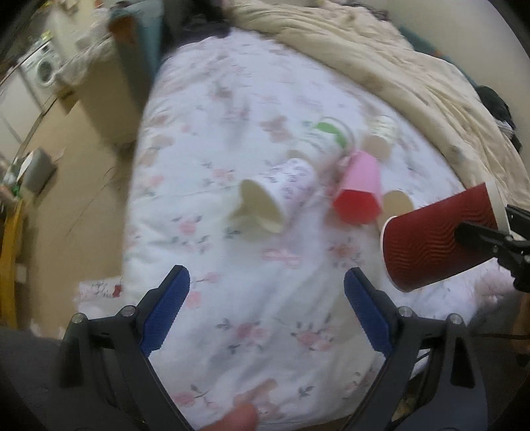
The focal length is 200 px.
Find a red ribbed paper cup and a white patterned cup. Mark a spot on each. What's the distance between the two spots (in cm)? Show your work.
Red ribbed paper cup: pixel (422, 253), depth ≈ 13.1 cm
White patterned cup: pixel (275, 195), depth ≈ 19.4 cm
Difference across the image ≈ 13.2 cm
Depth difference = 19.4 − 13.1 = 6.3 cm
Total distance = √(difference across the image² + depth difference²) = √(13.2² + 6.3²) = 14.6 cm
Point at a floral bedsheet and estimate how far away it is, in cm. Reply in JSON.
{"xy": [265, 330], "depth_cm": 18.9}
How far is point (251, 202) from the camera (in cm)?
23.1
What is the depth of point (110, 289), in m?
0.427
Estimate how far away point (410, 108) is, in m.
0.369
